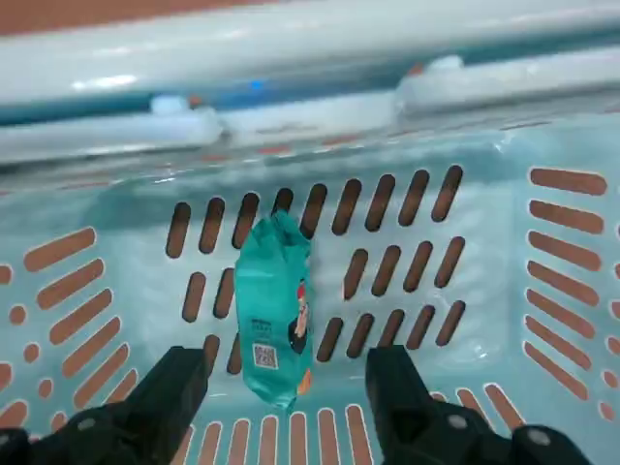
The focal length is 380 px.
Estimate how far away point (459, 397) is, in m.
0.250
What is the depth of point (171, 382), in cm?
11.1
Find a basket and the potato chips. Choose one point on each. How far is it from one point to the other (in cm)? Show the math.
Basket: at (542, 291), depth ≈ 22.5 cm
Potato chips: at (272, 320), depth ≈ 21.0 cm
Gap across the image ≈ 16.2 cm
Depth gap = 22.5 - 21.0 = 1.5 cm
Straight-line distance = sqrt(gap across the image^2 + depth gap^2) = sqrt(16.2^2 + 1.5^2) = 16.3 cm
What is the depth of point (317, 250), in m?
0.245
